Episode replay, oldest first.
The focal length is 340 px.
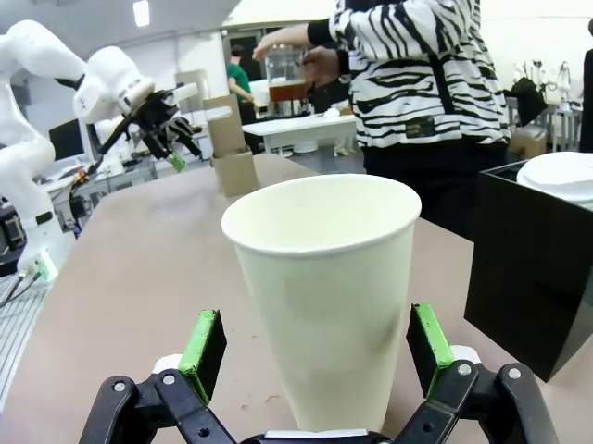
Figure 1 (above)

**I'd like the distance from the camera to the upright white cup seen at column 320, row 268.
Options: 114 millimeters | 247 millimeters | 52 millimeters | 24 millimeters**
114 millimeters

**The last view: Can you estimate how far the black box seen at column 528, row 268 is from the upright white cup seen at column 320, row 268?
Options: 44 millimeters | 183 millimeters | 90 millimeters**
183 millimeters

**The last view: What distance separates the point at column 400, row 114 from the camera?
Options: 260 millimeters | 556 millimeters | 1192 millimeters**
556 millimeters

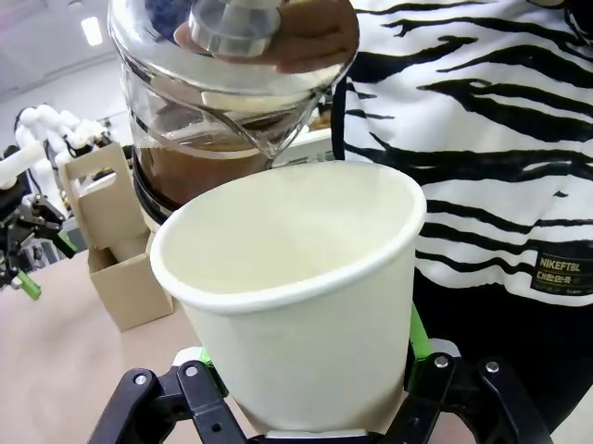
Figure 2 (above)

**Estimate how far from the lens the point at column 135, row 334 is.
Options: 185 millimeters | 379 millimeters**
379 millimeters

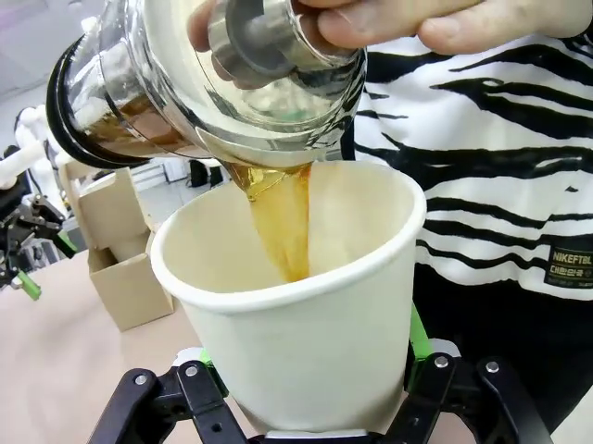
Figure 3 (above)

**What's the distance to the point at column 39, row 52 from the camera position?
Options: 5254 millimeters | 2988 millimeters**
2988 millimeters

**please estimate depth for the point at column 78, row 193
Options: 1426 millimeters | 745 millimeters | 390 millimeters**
390 millimeters

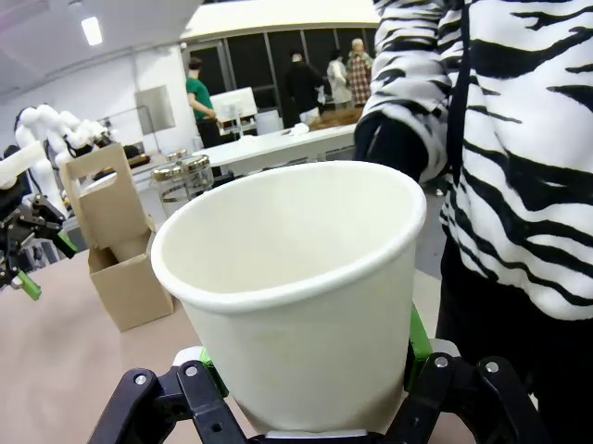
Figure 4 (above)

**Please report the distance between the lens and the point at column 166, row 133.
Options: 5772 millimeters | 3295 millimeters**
5772 millimeters

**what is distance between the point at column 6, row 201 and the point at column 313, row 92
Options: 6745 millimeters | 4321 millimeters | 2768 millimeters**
4321 millimeters

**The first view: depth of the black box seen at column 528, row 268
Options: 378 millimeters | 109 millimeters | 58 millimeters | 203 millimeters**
203 millimeters

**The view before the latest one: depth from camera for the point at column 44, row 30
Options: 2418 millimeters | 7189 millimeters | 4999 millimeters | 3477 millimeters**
2418 millimeters

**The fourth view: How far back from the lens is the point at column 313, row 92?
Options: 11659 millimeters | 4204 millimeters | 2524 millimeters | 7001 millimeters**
4204 millimeters

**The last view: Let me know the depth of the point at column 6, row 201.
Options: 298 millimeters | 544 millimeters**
298 millimeters

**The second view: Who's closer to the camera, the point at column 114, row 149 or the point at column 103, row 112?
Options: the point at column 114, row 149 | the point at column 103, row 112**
the point at column 114, row 149

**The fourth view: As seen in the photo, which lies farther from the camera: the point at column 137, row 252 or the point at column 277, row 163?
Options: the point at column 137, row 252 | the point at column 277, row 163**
the point at column 277, row 163

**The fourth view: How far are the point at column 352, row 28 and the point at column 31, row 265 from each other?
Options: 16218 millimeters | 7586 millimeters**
7586 millimeters

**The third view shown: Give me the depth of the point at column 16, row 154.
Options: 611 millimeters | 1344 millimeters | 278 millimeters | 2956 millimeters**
278 millimeters

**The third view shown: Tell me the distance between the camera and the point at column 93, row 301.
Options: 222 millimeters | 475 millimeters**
475 millimeters

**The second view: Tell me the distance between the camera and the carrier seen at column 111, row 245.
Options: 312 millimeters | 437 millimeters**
437 millimeters

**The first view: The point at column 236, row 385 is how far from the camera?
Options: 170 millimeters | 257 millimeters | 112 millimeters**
257 millimeters

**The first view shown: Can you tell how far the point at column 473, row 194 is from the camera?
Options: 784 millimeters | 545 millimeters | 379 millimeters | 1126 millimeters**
545 millimeters

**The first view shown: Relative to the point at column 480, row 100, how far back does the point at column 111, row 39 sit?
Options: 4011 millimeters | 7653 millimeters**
4011 millimeters

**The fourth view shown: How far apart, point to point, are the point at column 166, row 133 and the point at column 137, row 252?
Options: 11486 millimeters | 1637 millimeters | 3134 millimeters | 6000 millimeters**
6000 millimeters

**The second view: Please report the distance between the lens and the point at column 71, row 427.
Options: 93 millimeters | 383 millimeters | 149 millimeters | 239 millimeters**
239 millimeters

